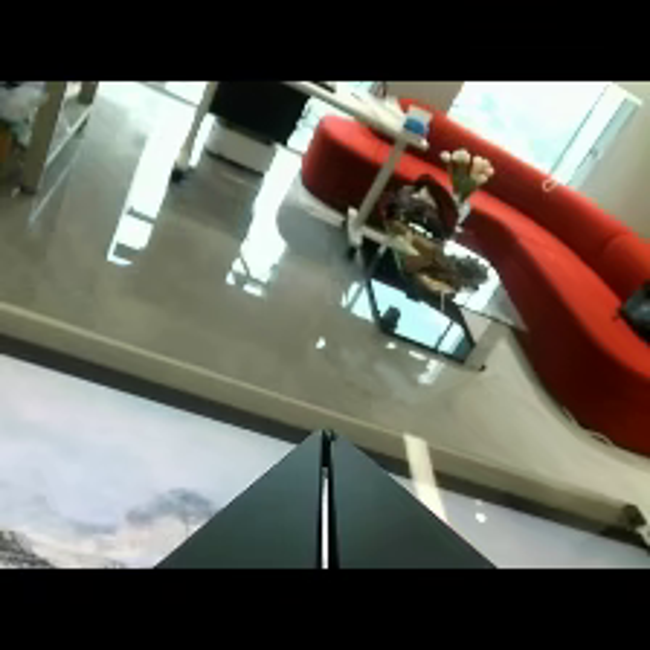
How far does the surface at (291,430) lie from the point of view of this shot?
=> 115.7 centimetres
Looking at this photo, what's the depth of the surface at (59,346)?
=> 107.8 centimetres
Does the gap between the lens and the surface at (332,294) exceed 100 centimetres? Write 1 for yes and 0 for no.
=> 1
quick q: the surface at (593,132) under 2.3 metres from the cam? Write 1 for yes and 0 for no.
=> 0
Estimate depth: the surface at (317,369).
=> 266.2 centimetres
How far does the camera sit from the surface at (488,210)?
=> 440.1 centimetres
